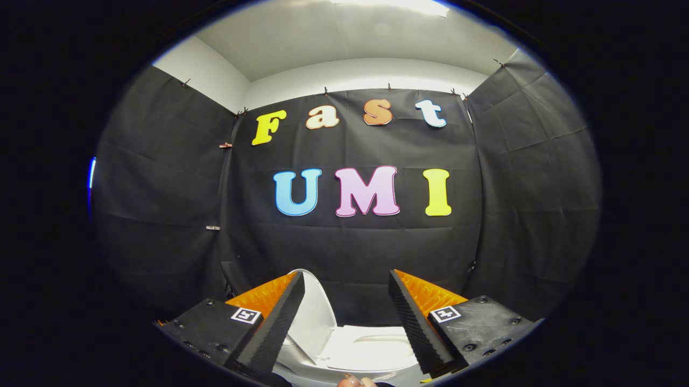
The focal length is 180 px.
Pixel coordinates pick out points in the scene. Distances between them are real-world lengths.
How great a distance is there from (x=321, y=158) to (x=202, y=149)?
0.913m

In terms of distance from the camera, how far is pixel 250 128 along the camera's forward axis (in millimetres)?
1177

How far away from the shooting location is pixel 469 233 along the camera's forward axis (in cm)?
83.4

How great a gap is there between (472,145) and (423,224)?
2.382 ft

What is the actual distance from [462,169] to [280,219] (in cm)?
114.2

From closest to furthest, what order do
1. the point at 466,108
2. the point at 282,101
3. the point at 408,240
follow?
the point at 408,240 < the point at 466,108 < the point at 282,101

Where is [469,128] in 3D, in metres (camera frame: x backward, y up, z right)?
(-0.948, 0.592, 0.856)

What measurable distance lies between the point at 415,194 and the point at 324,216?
1.679ft

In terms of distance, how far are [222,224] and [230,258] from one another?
28.5 cm

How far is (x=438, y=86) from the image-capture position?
107.9 cm

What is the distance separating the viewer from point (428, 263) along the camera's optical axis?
32.68 inches

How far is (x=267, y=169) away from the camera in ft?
3.483

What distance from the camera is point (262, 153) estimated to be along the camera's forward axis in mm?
1097

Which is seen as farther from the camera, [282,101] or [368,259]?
[282,101]

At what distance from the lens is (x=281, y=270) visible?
36.77 inches

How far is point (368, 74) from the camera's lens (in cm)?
119.6

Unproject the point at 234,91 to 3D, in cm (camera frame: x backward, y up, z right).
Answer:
(-117.8, 130.0, -119.2)

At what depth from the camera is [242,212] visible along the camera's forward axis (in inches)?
40.52

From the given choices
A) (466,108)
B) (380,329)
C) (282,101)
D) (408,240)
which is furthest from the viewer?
(282,101)

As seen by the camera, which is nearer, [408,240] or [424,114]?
[408,240]

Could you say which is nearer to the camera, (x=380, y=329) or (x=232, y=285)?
(x=380, y=329)

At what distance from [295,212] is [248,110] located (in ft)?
4.238

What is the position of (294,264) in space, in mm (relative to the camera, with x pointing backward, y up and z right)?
(-924, -424, -315)
